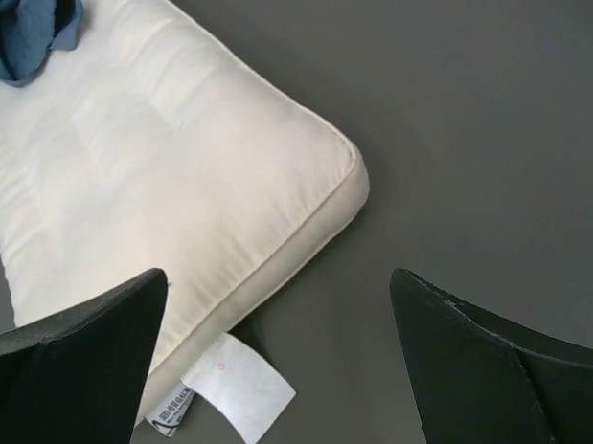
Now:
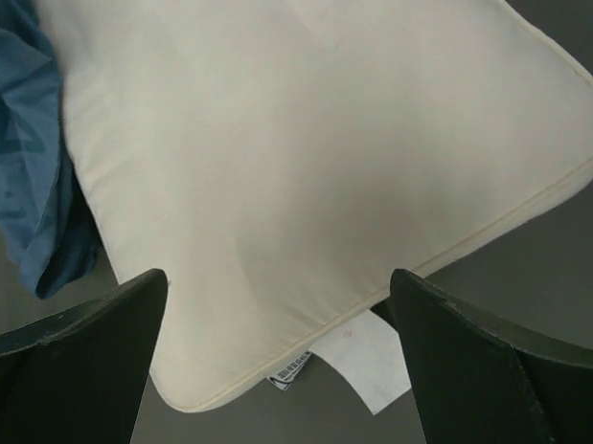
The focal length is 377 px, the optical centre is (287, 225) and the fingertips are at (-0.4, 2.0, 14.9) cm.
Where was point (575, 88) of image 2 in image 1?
[327, 136]
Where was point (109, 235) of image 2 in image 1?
[16, 292]
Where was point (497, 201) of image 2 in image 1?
[291, 217]
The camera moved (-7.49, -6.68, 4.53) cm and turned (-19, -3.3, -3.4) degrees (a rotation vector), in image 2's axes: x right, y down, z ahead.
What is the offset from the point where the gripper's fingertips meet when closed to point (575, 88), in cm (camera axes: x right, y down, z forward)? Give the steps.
Same point in image 1: (327, 136)
Lens distortion: small
Without the rotation = (327, 136) rotated by (19, 3.3, 3.4) degrees = (367, -11)
Parallax in x = 367 - 575 = -208 px
Pixels from centre = 367 - 287 = 80 px
Depth = (focal length * move right - pixels from centre * move ahead) / parallax = (377 * (-7.49) - 80 * 4.53) / (-208) = (-2823.73 - 362.4) / (-208) = -3186.13 / (-208) = 15.3 cm
Right of the camera: about 11.9 cm
Down from the camera: about -5.6 cm
From the fingertips = (right, down, depth) - fingertips = (11.9, -5.6, 15.3) - (-0.4, 2.0, 14.9) = (12.3, -7.6, 0.4) cm
Between the fingers? no
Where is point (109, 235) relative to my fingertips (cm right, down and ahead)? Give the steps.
Same point in image 1: (16, 292)
Lens distortion: small
Without the rotation = (16, 292) rotated by (19, 3.3, 3.4) degrees = (47, 151)
Parallax in y = 151 - 235 = -84 px
Pixels from centre = 151 - 225 = -74 px
Depth = (focal length * move down - pixels from centre * move ahead) / parallax = (377 * (-6.68) - (-74) * 4.53) / (-84) = (-2518.36 - (-335.22)) / (-84) = -2183.14 / (-84) = 26.0 cm
Right of the camera = (x - centre x) * depth / focal length = (109 - 287) * 26.0 / 377 = -12.3 cm
Down from the camera = (y - centre y) * depth / focal length = (235 - 225) * 26.0 / 377 = 0.7 cm
From the fingertips = (right, down, depth) - fingertips = (-12.3, 0.7, 26.0) - (-0.4, 2.0, 14.9) = (-11.9, -1.3, 11.1) cm
Between the fingers? no
